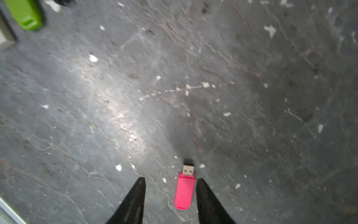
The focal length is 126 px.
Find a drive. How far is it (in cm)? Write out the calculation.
Position in the image: (185, 191)
Edges: (182, 209), (189, 164)
Span in the image = √((189 - 182)² + (209 - 164)²) = 46 px
Actual span ≈ 5.7 cm
Distance from the camera = focal length · actual span / span in the image = 126 · 5.7 / 46 = 15.6 cm
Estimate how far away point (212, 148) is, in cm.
14.4
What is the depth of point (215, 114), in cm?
13.5
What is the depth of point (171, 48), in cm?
12.2
